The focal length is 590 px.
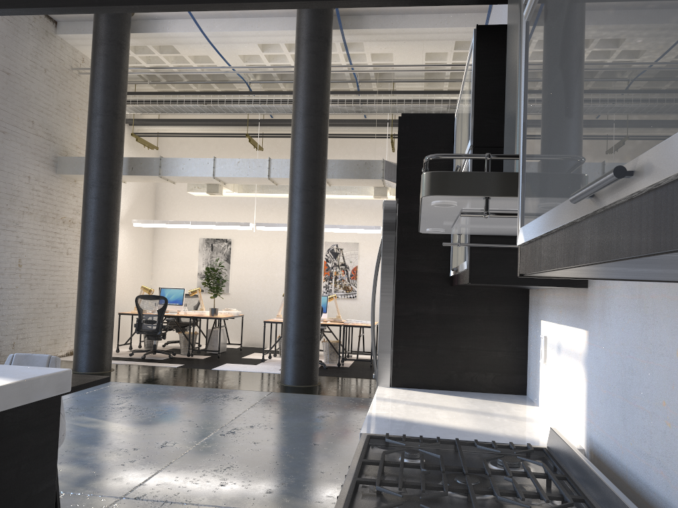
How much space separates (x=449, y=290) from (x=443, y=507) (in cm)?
151

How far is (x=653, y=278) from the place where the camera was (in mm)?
820

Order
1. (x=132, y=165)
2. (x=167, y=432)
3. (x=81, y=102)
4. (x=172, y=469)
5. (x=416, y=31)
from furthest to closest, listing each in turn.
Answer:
(x=81, y=102) > (x=132, y=165) > (x=416, y=31) > (x=167, y=432) > (x=172, y=469)

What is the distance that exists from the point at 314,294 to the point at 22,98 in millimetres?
5207

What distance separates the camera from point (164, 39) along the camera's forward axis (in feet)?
30.8

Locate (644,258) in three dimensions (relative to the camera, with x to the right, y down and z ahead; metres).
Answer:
(0.23, 0.00, 0.45)

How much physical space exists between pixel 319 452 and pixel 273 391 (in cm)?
273

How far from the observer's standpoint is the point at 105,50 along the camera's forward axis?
855cm

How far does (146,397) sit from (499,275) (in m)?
5.85

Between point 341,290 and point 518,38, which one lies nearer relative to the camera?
point 518,38

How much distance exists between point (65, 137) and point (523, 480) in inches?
392

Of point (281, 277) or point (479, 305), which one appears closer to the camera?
point (479, 305)

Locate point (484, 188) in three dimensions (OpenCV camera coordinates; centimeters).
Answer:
(27, -14, 110)

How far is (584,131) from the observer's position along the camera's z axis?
0.58m

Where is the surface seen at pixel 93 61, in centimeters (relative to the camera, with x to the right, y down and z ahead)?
(-360, -295, 860)

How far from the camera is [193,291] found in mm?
11444

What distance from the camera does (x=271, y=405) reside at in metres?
6.60

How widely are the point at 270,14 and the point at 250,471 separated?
7.01 meters

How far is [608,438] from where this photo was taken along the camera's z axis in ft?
5.09

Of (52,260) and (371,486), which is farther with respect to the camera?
(52,260)

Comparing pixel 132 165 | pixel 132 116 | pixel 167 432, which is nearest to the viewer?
pixel 167 432

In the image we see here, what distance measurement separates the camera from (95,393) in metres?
6.84

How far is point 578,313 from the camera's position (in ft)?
6.15
